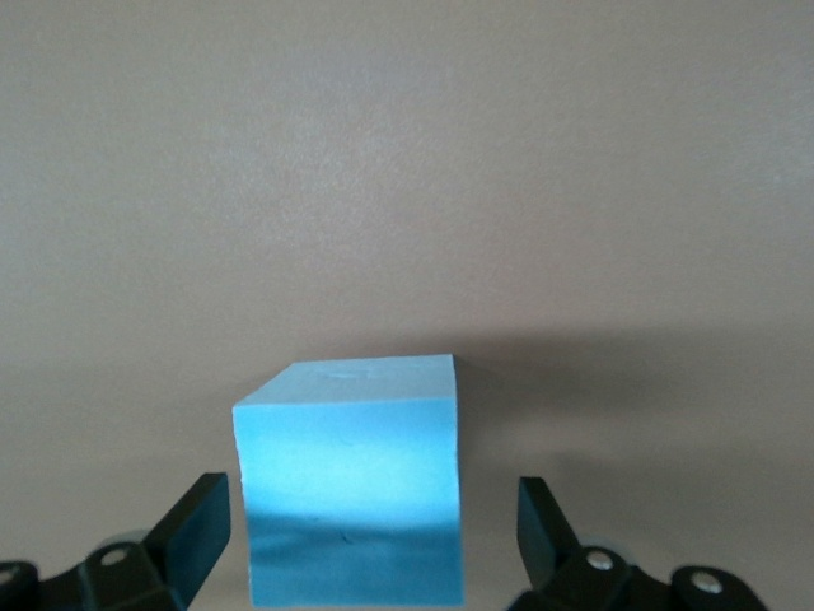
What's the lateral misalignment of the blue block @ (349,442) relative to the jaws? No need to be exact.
left: 5 mm
